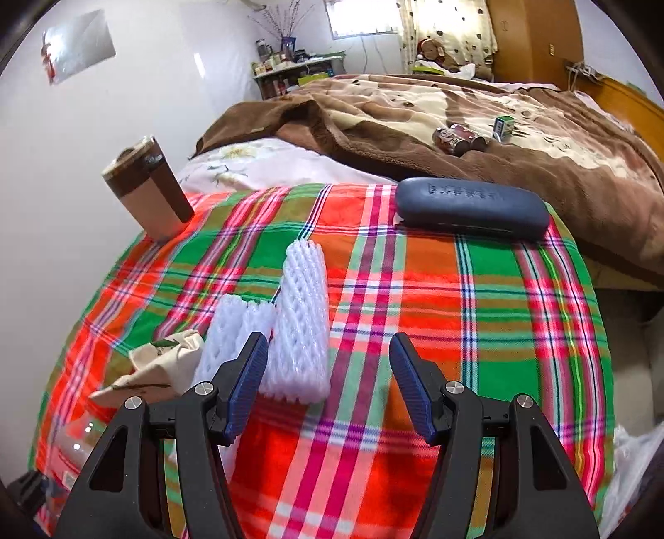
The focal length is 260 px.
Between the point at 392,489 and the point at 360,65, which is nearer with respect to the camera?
the point at 392,489

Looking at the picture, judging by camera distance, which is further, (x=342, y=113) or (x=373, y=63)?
(x=373, y=63)

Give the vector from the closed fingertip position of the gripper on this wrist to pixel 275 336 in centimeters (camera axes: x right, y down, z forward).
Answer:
(-2.8, -0.4, 0.3)

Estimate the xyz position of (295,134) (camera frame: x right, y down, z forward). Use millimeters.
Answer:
(-77, -367, 592)

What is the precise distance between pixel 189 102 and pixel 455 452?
176.0cm

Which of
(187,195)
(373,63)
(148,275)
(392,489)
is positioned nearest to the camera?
(392,489)

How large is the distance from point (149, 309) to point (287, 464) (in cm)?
19.9

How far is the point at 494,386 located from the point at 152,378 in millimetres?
194

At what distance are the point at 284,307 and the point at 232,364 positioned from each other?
5.6 centimetres

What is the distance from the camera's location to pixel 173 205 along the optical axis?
25.0cm

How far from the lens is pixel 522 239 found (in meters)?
0.17

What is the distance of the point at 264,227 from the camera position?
24.8 centimetres

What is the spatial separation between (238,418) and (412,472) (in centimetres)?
9.0

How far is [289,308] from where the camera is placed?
140mm

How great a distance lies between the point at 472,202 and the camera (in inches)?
7.05

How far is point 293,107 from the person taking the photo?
597 millimetres

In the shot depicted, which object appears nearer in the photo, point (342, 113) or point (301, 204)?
point (301, 204)

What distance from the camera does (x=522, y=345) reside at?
0.386 feet

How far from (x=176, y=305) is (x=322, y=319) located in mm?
151

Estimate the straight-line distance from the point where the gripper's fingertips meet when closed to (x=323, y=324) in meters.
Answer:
0.01

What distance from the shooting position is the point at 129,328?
20.0 centimetres

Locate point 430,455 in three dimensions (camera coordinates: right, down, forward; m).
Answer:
(0.053, 0.090, 0.096)

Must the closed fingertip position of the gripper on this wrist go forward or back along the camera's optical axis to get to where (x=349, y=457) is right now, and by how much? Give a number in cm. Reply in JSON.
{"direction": "back", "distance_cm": 2.4}

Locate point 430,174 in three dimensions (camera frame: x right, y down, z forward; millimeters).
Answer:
(169, -161, 360)

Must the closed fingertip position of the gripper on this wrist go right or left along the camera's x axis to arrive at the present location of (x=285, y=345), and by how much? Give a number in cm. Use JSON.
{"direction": "left", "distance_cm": 2.1}

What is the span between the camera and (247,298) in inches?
7.59

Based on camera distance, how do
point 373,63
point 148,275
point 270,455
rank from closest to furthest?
1. point 270,455
2. point 148,275
3. point 373,63
